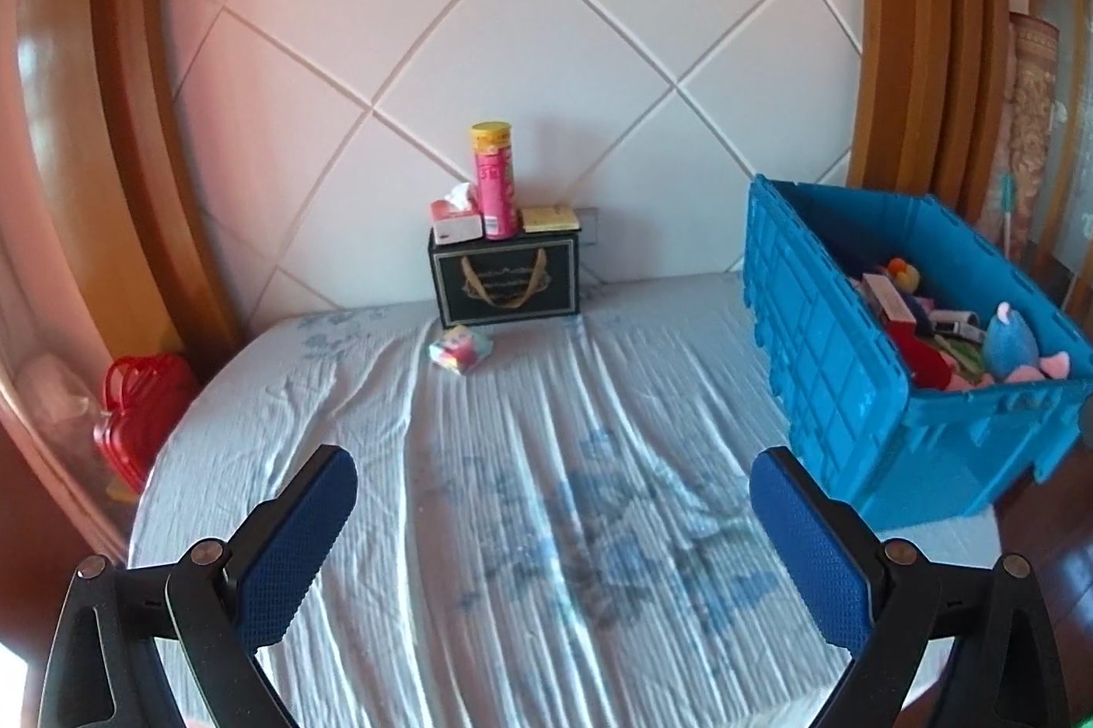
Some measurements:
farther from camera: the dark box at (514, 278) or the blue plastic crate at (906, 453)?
dark box
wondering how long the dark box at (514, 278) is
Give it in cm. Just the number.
27.7
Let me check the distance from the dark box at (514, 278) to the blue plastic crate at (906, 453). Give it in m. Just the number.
0.720
